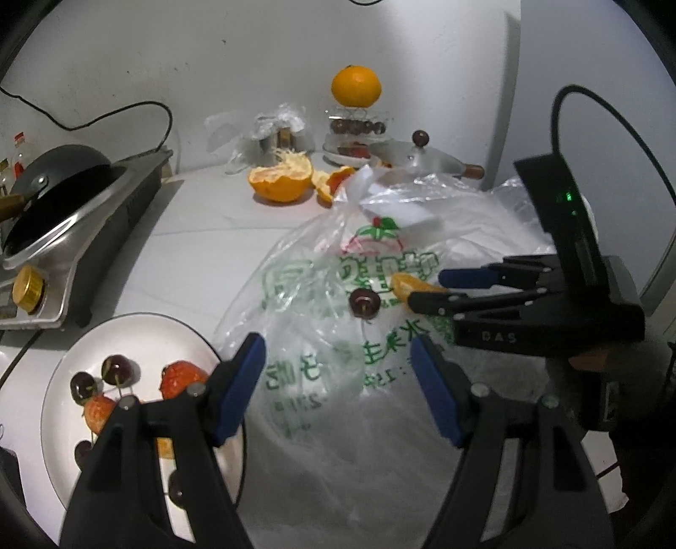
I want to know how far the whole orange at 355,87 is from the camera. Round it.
38 centimeters

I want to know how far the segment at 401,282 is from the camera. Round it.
23 centimeters

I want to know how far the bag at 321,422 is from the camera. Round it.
14 centimeters

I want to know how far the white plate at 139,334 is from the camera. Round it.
15 centimeters

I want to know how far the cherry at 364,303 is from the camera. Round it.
21 centimeters

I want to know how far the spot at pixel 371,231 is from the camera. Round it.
21 centimeters

